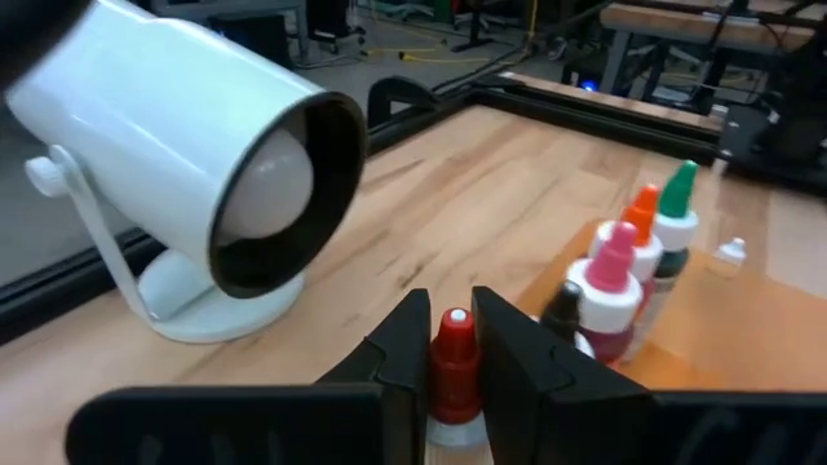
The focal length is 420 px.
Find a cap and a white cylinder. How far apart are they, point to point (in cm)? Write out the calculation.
Cap: pixel (673, 207), depth: about 19.1 cm
White cylinder: pixel (157, 98), depth: about 17.1 cm
Offset across the image: about 22.9 cm
Depth offset = 19.1 - 17.1 = 2.0 cm
Distance = sqrt(offset across the image^2 + depth offset^2) = sqrt(22.9^2 + 2.0^2) = 23.0 cm
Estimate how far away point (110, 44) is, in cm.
18.6
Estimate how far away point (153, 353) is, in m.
0.24
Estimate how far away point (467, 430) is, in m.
0.09
